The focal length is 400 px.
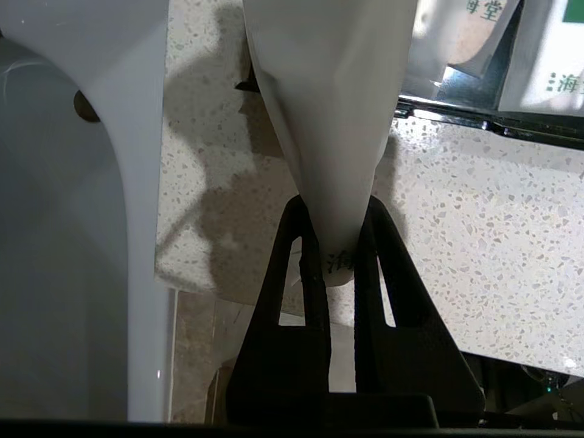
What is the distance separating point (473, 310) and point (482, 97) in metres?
0.141

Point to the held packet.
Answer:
(331,109)

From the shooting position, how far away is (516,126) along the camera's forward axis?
0.214m

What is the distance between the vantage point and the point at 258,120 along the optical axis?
0.251 meters

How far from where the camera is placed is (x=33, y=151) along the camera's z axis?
975mm

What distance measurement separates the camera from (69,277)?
1.066 m

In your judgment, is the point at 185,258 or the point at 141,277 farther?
the point at 141,277

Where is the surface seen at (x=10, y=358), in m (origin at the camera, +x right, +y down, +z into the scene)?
(-0.763, 0.377, 1.081)

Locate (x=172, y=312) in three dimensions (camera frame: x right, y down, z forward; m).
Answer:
(-0.184, 0.144, 0.614)

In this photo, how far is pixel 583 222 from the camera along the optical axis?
239 mm

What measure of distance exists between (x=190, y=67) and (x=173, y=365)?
0.544 m

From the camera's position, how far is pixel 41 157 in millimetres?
978

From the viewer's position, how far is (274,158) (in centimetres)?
25.7

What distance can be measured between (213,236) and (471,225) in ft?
0.567

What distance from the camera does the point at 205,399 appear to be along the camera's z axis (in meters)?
0.673

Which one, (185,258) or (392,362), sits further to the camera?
(185,258)

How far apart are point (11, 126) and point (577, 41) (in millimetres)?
1122

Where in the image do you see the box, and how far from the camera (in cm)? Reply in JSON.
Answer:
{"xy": [550, 130], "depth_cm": 21.5}

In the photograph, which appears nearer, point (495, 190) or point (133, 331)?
point (495, 190)
